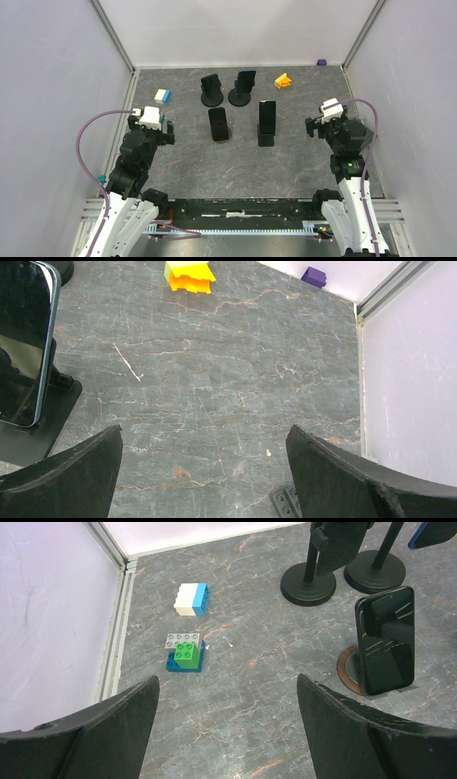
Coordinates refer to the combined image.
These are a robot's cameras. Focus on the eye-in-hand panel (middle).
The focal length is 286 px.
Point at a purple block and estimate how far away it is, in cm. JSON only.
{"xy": [313, 275], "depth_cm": 56.2}
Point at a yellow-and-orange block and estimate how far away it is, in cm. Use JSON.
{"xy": [189, 271], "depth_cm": 45.4}
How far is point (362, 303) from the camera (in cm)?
59.8
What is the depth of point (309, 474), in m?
0.116
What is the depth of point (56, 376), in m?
0.331
